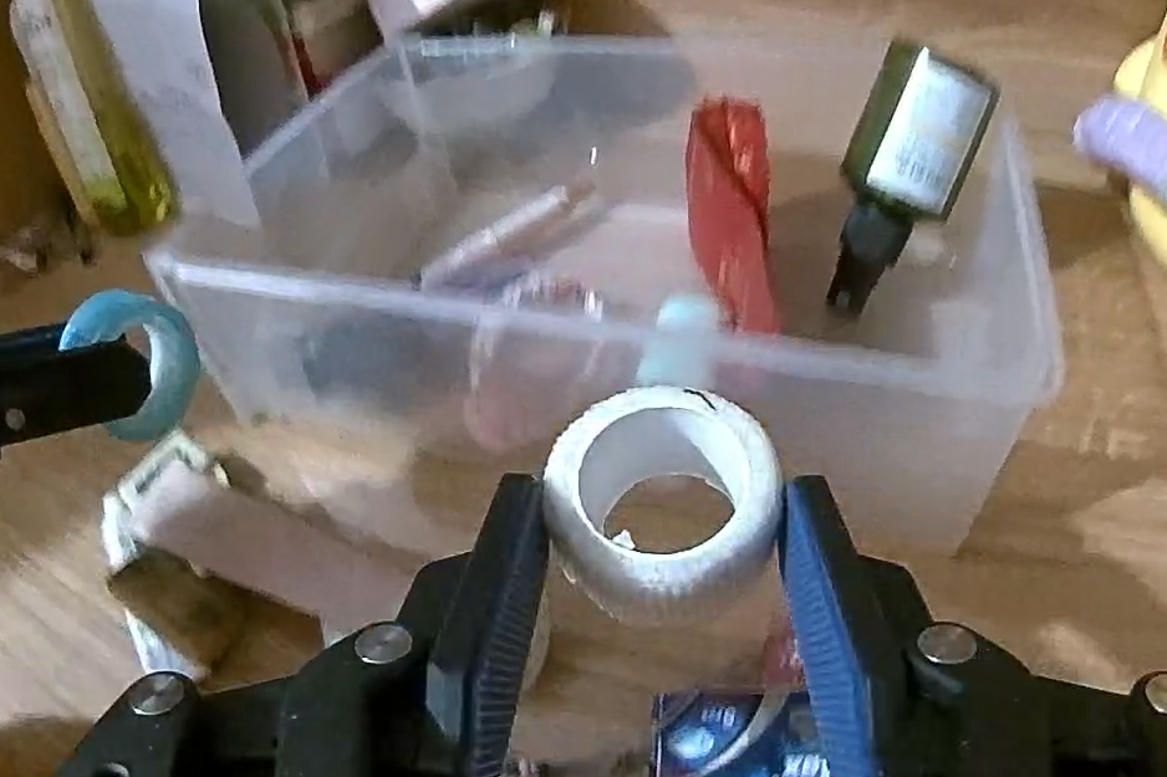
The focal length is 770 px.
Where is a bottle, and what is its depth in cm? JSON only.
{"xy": [922, 122], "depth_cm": 22.8}
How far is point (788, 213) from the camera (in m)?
0.321
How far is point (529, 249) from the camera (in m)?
0.318
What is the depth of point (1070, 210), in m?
0.313
